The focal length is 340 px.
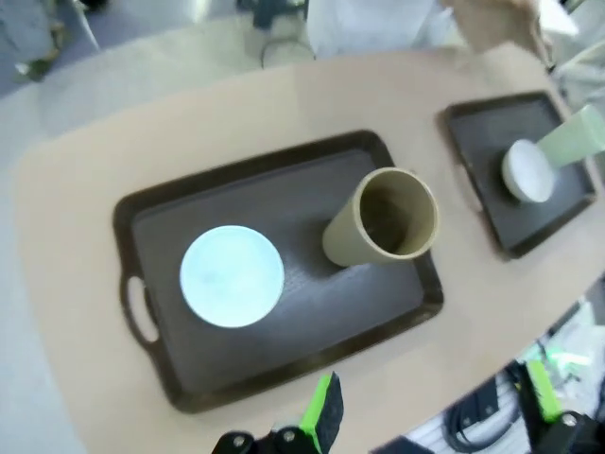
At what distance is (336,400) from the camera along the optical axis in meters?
0.11

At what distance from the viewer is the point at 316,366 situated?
345mm

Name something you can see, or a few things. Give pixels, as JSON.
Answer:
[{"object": "tan-brown tumbler", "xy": [383, 222]}]

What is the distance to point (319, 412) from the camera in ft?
0.32

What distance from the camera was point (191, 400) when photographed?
32.1cm
